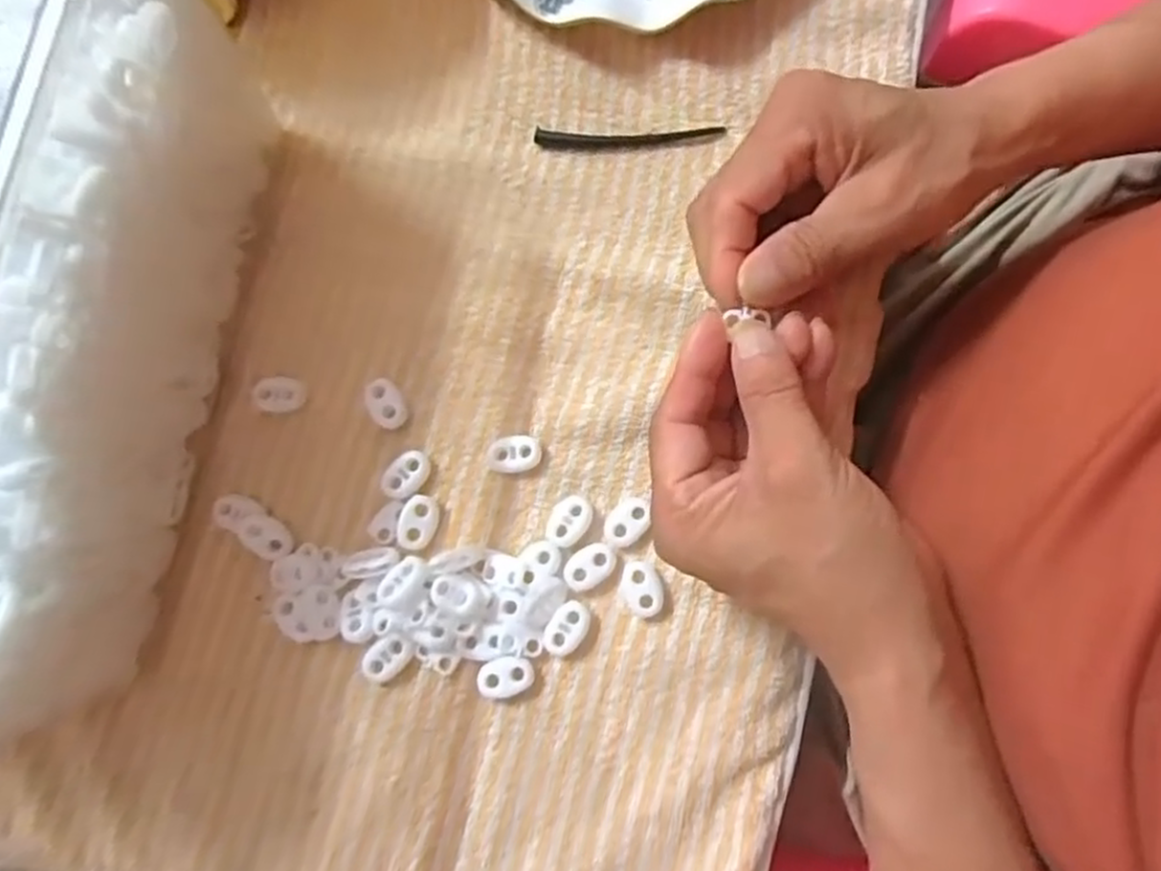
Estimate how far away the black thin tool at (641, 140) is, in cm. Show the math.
Edges: (532, 136), (723, 134)
Actual span across the line of sight ~ 8.8 cm
Apparent span = sqrt((723 - 532)**2 + (136 - 134)**2) = 191 px
Focal length ~ 770 px
Depth = focal length * actual span / apparent span = 770 * 8.8 / 191 = 35.5 cm
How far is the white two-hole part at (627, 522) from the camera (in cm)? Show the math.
Edges: (626, 497), (626, 547)
Actual span across the line of sight ~ 2.1 cm
Apparent span = 547 - 497 = 50 px
Depth = focal length * actual span / apparent span = 770 * 2.1 / 50 = 32.3 cm
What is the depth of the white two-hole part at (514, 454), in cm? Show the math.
Edges: (486, 454), (542, 454)
Actual span across the line of sight ~ 2.4 cm
Apparent span = 542 - 486 = 56 px
Depth = focal length * actual span / apparent span = 770 * 2.4 / 56 = 33.0 cm
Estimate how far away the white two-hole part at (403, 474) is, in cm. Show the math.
Edges: (424, 453), (387, 497)
Actual span across the line of sight ~ 2.4 cm
Apparent span = sqrt((424 - 387)**2 + (497 - 453)**2) = 57 px
Depth = focal length * actual span / apparent span = 770 * 2.4 / 57 = 32.4 cm
